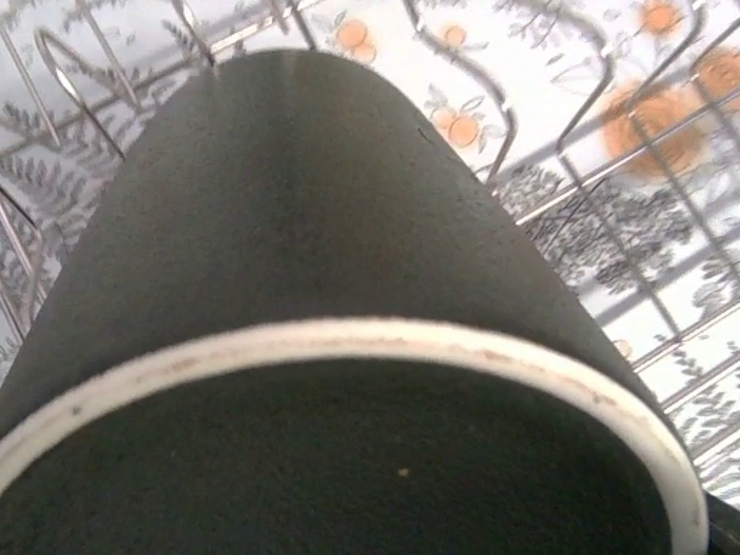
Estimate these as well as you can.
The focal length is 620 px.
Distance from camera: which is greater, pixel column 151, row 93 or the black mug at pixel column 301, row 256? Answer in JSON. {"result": "pixel column 151, row 93"}
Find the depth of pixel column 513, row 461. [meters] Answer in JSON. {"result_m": 0.063}
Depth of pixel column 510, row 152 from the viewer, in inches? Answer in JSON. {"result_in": 9.9}
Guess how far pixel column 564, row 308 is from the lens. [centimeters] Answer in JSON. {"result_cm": 6.6}
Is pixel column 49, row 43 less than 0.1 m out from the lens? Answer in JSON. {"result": false}
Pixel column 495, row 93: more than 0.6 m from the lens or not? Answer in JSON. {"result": false}
